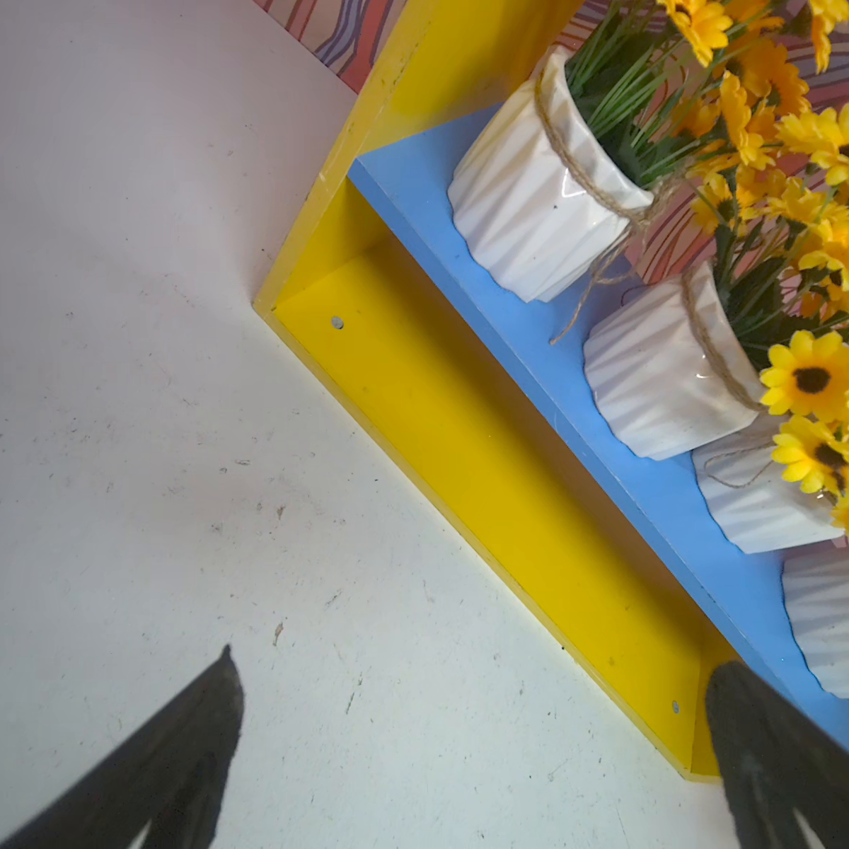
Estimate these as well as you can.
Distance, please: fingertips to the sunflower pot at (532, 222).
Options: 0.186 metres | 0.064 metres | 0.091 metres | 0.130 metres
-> 0.186 metres
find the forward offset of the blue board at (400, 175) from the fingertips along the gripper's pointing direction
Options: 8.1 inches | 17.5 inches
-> 8.1 inches
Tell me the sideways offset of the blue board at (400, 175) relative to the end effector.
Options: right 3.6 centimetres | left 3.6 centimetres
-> left 3.6 centimetres
